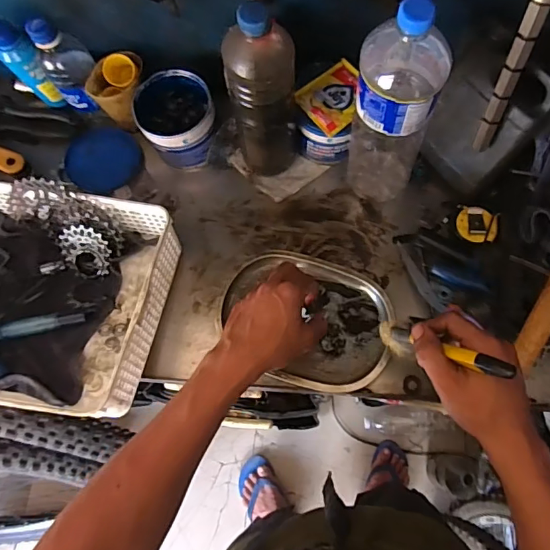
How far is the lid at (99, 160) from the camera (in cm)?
67.6
